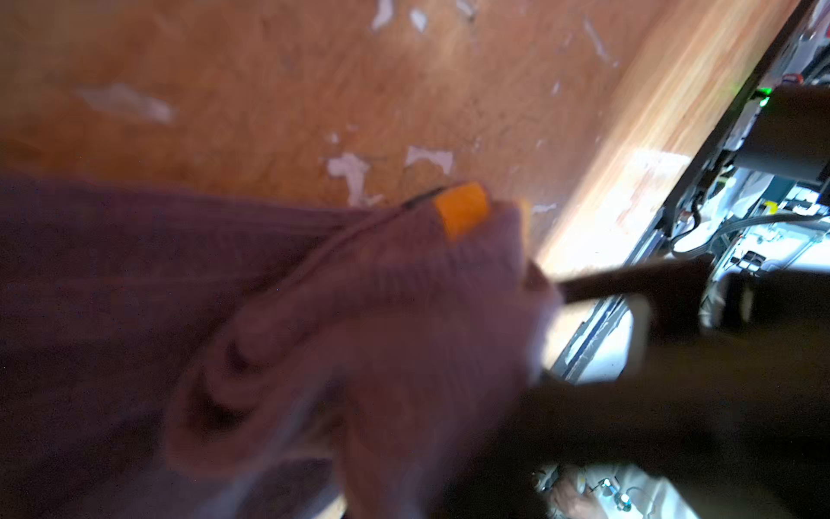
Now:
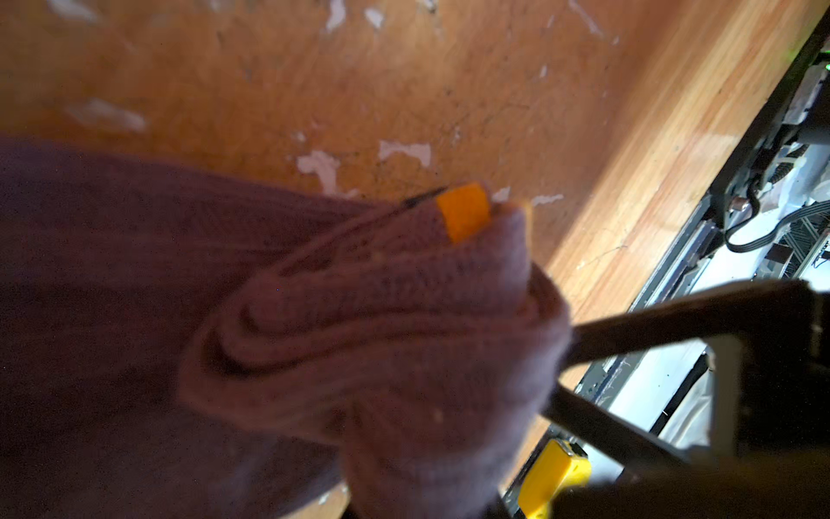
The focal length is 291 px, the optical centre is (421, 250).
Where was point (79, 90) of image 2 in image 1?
[99, 70]
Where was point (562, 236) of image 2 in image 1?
[551, 243]
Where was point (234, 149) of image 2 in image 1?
[266, 148]
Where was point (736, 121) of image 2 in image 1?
[691, 144]
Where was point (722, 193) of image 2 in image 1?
[674, 206]
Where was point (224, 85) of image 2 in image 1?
[263, 77]
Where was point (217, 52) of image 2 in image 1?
[259, 40]
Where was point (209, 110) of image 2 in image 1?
[244, 103]
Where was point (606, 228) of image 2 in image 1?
[585, 236]
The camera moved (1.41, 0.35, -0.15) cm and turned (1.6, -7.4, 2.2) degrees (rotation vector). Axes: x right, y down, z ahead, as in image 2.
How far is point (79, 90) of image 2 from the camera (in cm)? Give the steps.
Same point in image 1: (99, 70)
Lens distortion: small, but non-square pixels can throw off triangulation
Estimated depth ≈ 4.1 cm
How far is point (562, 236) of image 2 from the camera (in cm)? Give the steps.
Same point in image 1: (551, 243)
Lens distortion: small
Corrected for the turn = (551, 243) rotated by (-1.6, 7.4, -2.2) degrees = (599, 245)
Shift in x = 599 - 562 = 37 px
Pixels from centre = 599 - 421 = 178 px
Depth = (focal length * move right - pixels from centre * move ahead) / shift = (291 * 1.41 - 178 * (-0.15)) / 37 = (410.31 - (-26.7)) / 37 = 437.01 / 37 = 11.8 cm
